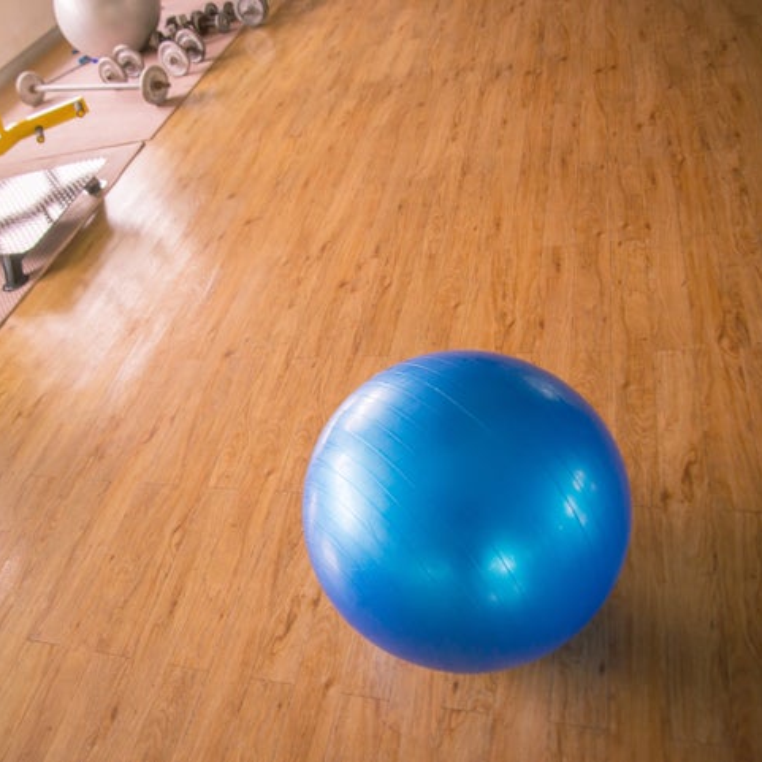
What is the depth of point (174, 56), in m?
4.152
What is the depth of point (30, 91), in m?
4.438
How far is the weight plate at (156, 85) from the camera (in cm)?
390.6
